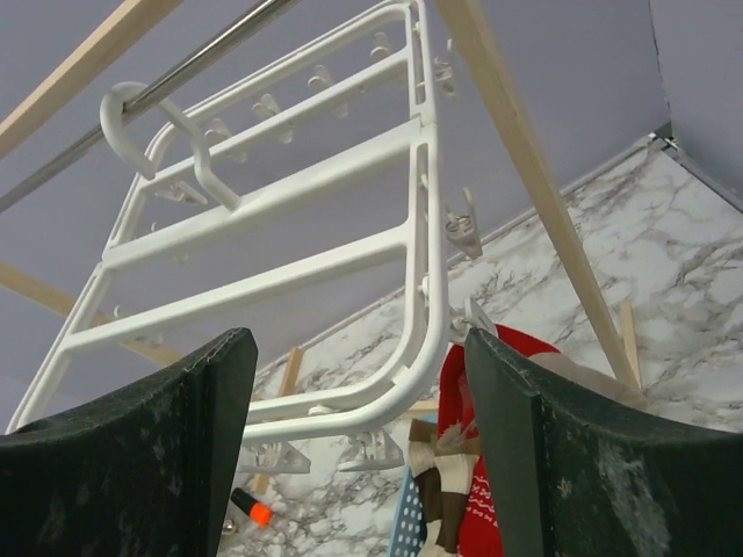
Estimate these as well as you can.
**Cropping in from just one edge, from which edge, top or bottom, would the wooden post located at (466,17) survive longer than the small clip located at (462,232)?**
Bottom.

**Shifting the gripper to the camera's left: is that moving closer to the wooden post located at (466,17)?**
No.

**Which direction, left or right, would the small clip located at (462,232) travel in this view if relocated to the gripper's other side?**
Left.

